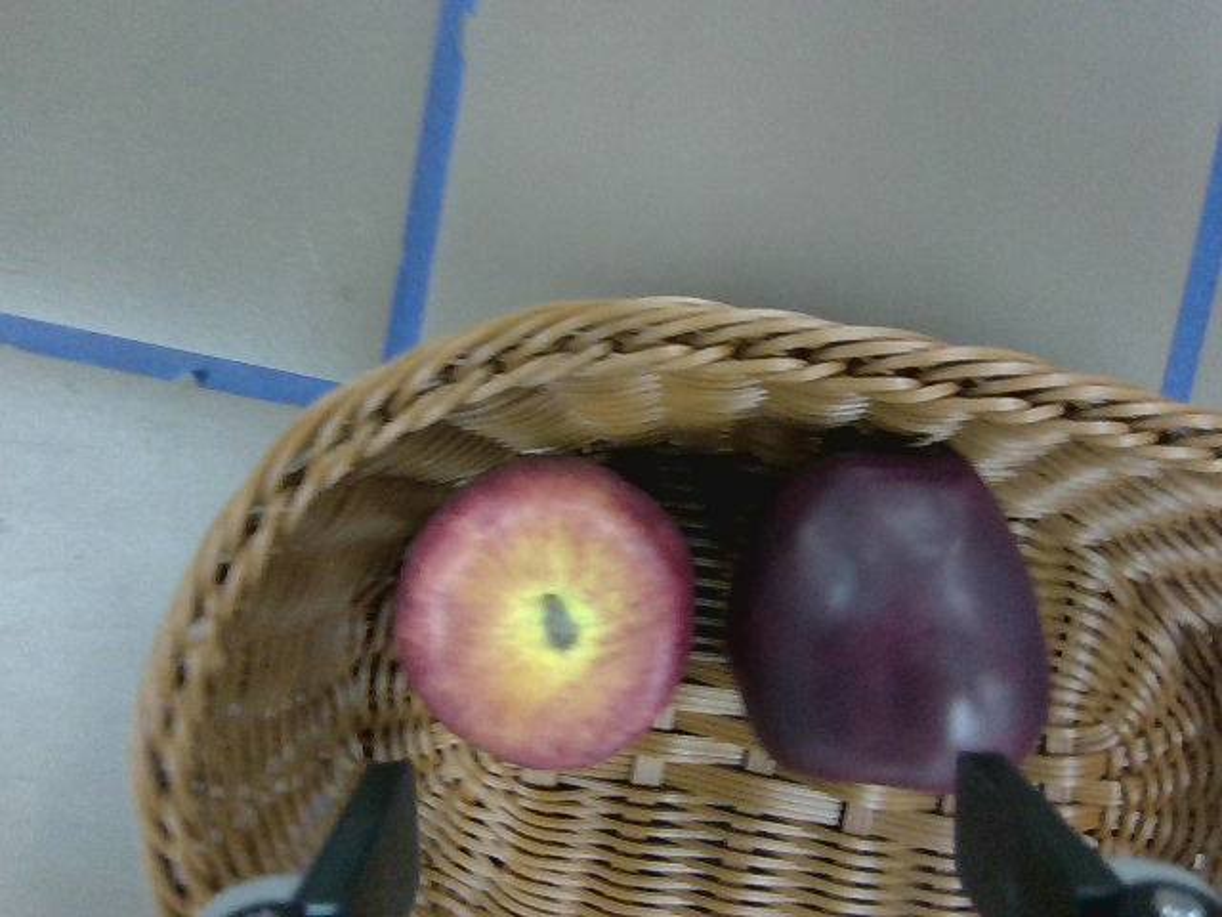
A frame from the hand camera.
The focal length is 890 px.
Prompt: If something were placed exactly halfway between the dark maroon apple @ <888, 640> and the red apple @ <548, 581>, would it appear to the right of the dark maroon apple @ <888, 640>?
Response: No.

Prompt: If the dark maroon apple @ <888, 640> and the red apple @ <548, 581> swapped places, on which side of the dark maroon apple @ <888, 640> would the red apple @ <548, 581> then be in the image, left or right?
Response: Right.

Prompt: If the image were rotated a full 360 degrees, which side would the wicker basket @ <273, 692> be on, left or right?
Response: Left.

